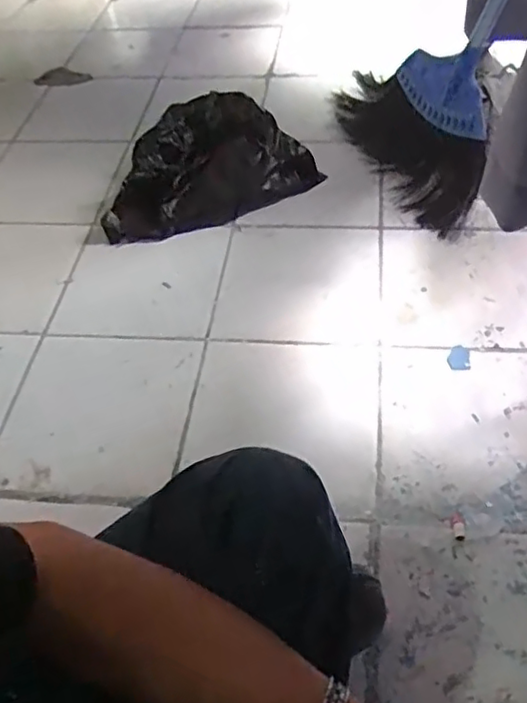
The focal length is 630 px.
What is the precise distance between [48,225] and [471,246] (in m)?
0.587

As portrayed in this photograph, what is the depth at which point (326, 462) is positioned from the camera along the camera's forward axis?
2.034 feet

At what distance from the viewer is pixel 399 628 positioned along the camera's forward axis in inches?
20.44

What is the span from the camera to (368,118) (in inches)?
37.21

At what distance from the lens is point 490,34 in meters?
0.758

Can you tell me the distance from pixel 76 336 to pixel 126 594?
1.555ft

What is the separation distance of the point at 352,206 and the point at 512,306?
264 mm

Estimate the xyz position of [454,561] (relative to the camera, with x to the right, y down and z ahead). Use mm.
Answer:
(168, 184, 551)

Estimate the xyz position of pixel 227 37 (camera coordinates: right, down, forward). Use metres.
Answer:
(-0.075, -0.658, 1.286)

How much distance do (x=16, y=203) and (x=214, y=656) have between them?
78.0 centimetres

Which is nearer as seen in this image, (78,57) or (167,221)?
(167,221)

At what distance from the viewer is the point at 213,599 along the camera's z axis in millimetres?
356

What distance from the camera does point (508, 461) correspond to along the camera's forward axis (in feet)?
2.010

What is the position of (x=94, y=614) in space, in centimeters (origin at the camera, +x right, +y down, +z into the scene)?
(-8.6, 13.4, 33.3)

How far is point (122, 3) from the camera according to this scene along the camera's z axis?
1.366 metres

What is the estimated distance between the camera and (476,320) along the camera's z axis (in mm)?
719

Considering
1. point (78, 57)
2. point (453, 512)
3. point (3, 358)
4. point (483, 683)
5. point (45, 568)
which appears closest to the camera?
point (45, 568)

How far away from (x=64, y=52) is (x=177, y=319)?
3.149 ft

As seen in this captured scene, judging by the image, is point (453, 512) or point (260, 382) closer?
point (453, 512)

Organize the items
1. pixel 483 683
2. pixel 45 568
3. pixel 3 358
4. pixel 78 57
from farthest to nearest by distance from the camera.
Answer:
pixel 78 57 > pixel 3 358 > pixel 483 683 > pixel 45 568

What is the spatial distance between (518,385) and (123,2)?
48.73 inches

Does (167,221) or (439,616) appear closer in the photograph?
(439,616)

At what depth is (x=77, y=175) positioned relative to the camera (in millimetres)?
960
